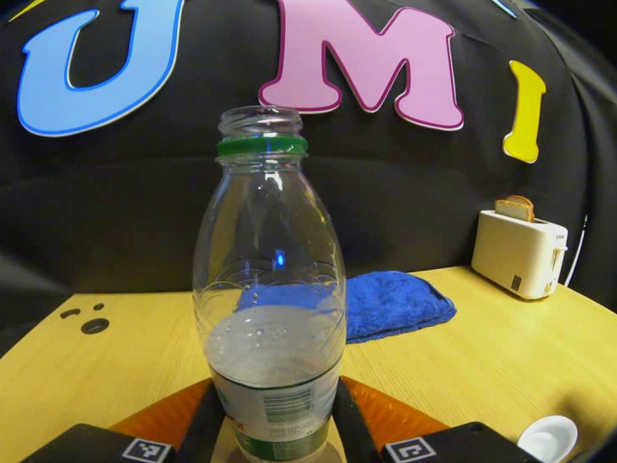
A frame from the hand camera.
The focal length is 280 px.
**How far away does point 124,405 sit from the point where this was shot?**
About 6.7 inches

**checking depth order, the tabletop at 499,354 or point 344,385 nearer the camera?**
Point 344,385

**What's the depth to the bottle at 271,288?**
About 3.3 inches

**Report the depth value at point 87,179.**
About 12.1 inches

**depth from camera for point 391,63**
About 12.9 inches

